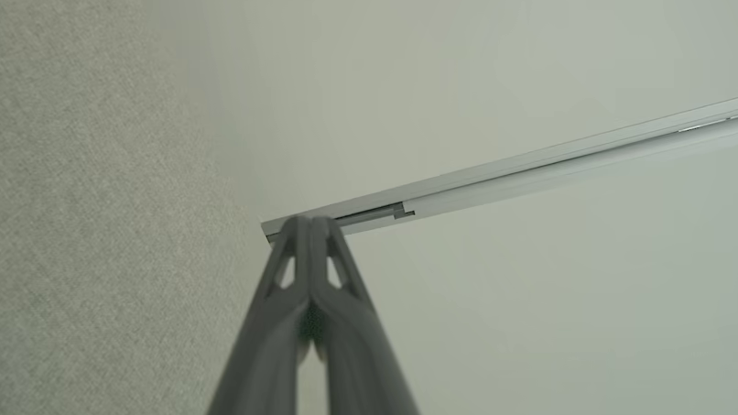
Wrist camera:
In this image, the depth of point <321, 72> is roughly 65.0cm.
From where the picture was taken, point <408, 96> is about 66.6cm away.
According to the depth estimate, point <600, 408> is 93.7cm from the camera.
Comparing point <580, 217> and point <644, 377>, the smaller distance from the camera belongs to point <580, 217>.
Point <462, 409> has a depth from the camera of 95.5cm.
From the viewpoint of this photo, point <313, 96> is 66.6cm away.
